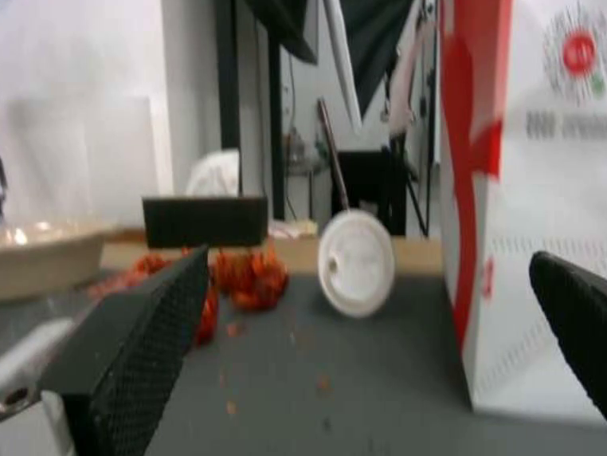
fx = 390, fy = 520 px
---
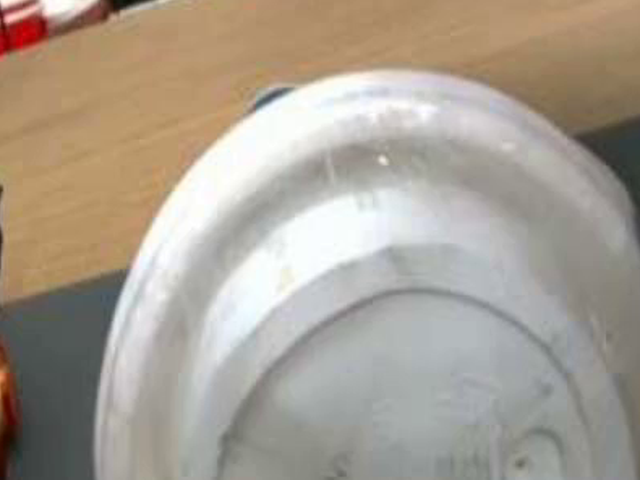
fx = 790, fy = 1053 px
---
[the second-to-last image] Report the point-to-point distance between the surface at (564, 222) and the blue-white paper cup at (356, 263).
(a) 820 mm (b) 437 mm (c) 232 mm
(c)
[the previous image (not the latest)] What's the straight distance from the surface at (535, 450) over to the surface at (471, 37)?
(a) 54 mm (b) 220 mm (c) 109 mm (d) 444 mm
(b)
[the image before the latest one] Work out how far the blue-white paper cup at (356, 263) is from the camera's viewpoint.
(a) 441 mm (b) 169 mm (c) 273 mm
(a)
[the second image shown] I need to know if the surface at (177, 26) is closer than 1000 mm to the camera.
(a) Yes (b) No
(a)
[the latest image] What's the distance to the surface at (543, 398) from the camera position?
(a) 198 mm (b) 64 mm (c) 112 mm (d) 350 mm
(c)
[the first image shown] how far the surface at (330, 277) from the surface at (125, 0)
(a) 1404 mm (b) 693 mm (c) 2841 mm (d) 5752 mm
(b)
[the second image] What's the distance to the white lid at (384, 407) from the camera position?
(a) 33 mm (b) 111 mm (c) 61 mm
(b)
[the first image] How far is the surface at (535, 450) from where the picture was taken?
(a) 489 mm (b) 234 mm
(b)
